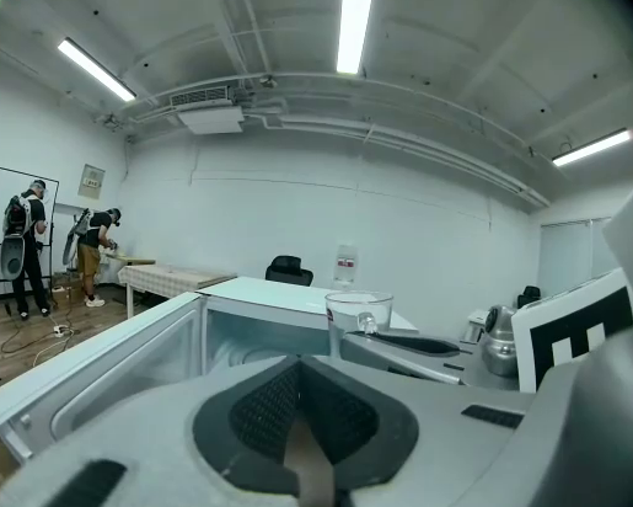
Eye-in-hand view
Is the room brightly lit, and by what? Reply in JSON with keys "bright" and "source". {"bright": true, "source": "ceiling tube lights"}
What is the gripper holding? Nothing that can be seen
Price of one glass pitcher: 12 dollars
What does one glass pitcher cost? One glass pitcher costs 12 dollars.
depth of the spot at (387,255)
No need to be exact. That's 9 feet.
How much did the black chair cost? Can't tell from the photo
